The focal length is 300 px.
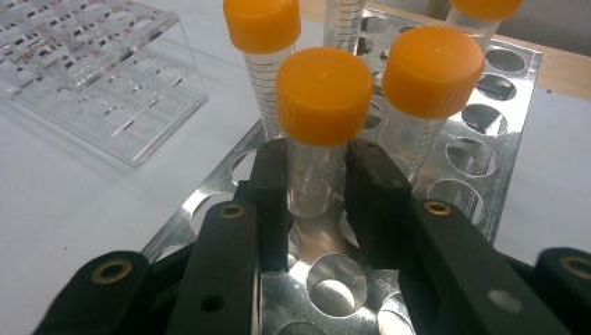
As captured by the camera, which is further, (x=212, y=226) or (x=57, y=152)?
(x=57, y=152)

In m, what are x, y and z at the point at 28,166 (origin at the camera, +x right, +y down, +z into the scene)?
(-0.191, -0.001, 0.215)

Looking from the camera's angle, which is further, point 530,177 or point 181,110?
point 181,110

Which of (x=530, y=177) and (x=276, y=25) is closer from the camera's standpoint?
(x=276, y=25)

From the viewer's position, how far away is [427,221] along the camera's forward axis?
68mm

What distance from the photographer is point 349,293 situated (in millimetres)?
91

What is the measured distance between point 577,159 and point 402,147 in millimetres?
209

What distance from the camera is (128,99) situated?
203 mm

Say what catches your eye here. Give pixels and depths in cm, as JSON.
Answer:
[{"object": "orange screw cap", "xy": [321, 98], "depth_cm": 6.1}, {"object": "shiny metal rack", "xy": [481, 150], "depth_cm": 12.1}]

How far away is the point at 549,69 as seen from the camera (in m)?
0.291

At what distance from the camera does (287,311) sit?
89 millimetres

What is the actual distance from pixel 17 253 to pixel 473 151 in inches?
9.85

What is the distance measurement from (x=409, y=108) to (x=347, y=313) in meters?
0.060

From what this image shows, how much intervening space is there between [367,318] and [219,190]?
0.066 meters

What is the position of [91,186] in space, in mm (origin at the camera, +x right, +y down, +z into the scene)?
(-139, 12, 205)

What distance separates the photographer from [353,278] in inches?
3.70

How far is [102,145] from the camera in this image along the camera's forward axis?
223 millimetres

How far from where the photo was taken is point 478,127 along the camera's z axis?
0.127m
